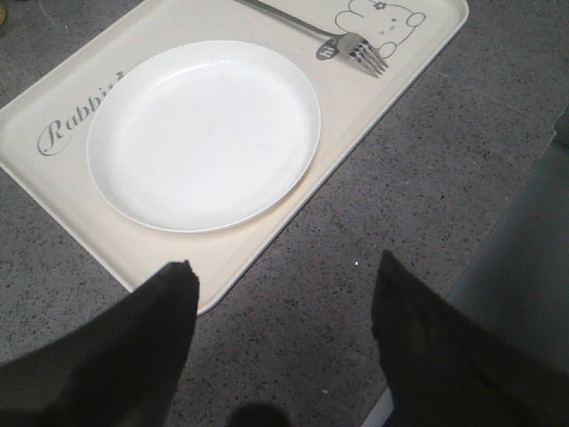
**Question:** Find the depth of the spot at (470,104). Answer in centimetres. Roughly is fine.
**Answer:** Close to 35 centimetres.

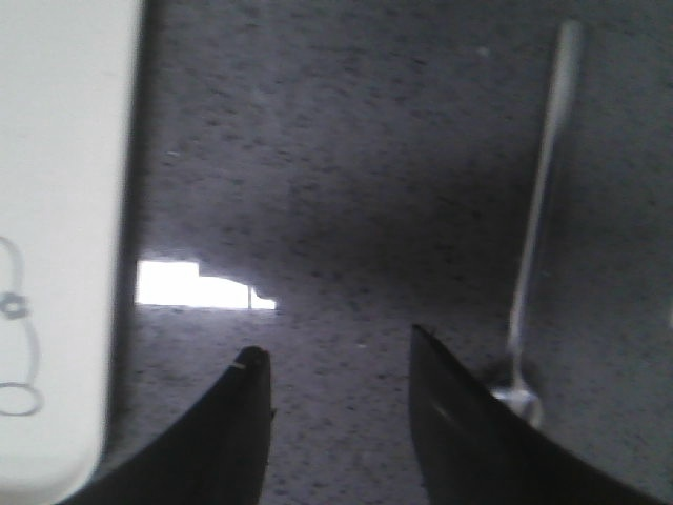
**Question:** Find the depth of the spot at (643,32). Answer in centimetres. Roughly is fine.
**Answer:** Close to 20 centimetres.

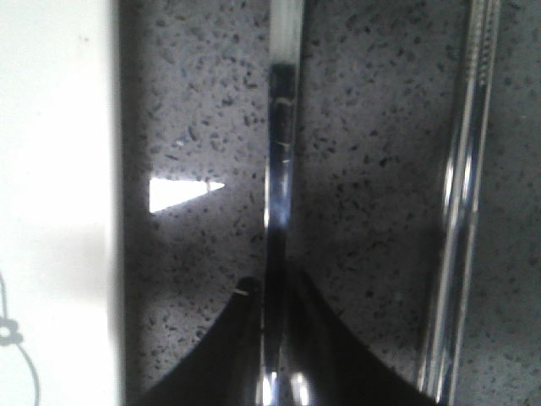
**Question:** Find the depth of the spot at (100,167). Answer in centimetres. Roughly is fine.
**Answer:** Close to 12 centimetres.

